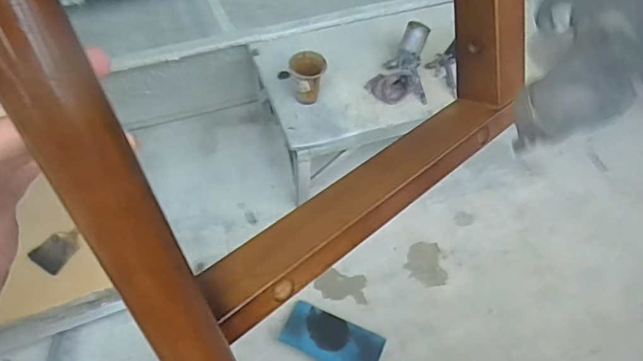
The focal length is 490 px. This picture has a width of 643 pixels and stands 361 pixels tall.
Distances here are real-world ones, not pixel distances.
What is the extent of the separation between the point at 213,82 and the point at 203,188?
389 millimetres

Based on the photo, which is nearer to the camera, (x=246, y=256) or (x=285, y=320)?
(x=246, y=256)

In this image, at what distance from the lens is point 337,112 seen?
1487mm

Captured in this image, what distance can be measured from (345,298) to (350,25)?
0.883 meters

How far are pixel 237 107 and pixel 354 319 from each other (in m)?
0.951

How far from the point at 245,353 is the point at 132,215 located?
1.428 metres

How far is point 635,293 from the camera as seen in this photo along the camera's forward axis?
1.596 meters

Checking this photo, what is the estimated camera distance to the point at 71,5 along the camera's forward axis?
6.279 ft

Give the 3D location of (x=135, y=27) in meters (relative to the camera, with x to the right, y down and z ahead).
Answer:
(-0.814, -0.671, 2.132)

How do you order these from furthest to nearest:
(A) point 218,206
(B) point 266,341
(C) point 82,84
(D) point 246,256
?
(A) point 218,206 → (B) point 266,341 → (D) point 246,256 → (C) point 82,84

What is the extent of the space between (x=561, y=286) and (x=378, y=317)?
0.616m

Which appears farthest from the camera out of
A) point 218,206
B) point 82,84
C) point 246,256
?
point 218,206

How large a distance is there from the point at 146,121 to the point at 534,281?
4.893 ft

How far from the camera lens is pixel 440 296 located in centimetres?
156.2

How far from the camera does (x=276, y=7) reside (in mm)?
2129

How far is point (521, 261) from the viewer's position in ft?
5.385

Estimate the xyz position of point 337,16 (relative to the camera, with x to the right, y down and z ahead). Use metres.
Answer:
(0.054, -0.546, 1.620)

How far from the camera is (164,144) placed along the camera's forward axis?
186.0cm

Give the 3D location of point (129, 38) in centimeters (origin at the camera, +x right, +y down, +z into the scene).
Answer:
(-84.4, -62.6, 213.9)

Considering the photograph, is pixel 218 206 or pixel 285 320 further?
pixel 218 206

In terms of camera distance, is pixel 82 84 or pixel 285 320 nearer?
pixel 82 84

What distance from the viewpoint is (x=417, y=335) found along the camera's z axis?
1528 mm

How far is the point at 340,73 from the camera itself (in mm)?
1603
